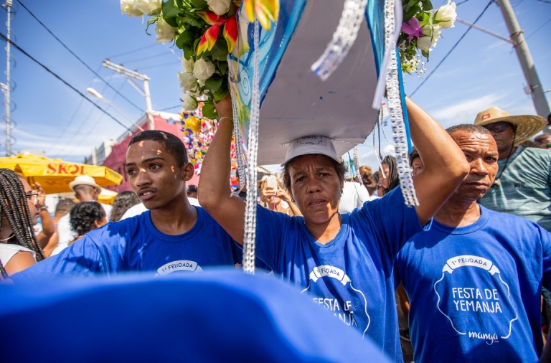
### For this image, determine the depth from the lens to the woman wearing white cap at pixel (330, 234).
About 104.5 centimeters.

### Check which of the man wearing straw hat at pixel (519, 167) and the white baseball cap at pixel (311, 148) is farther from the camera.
The man wearing straw hat.

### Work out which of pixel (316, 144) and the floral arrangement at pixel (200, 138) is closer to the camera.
Pixel (316, 144).

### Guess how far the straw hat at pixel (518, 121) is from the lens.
About 173.6 centimeters.

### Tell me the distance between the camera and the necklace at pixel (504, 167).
About 167.6 centimeters.

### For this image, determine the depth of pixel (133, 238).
About 109.5 centimeters.

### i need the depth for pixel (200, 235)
About 110.0 centimeters.

